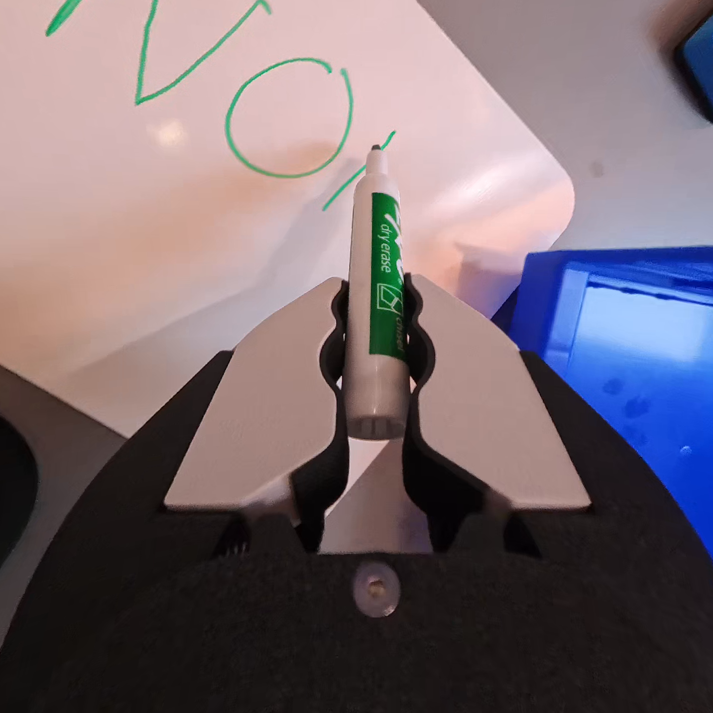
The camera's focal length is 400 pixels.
<question>Estimate the distance from the camera to pixel (22, 57). [centimetres]</question>
<answer>Around 14.4 centimetres</answer>
<question>Estimate the distance from the camera to the whiteboard at (55, 151). [centimetres]</question>
<answer>Around 15.5 centimetres</answer>
<question>Estimate the distance from the camera to the marker at (374, 296). [centimetres]</question>
<answer>Around 11.1 centimetres</answer>
<question>Estimate the distance from the camera to pixel (515, 11). [centimetres]</question>
<answer>Around 16.2 centimetres</answer>
<question>Estimate the distance from the camera to pixel (649, 13). [centimetres]</question>
<answer>Around 17.1 centimetres</answer>
